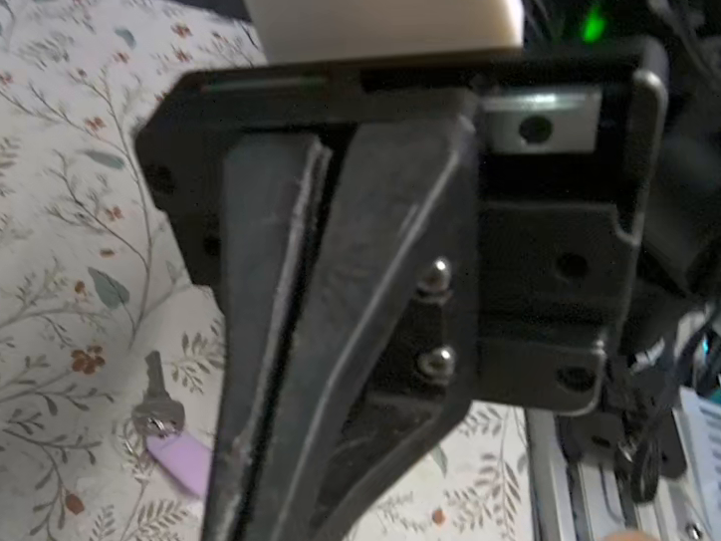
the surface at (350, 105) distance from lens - 5.4 inches
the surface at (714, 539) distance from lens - 15.4 inches
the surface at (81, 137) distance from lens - 17.8 inches
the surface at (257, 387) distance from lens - 4.3 inches
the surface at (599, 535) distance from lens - 14.6 inches
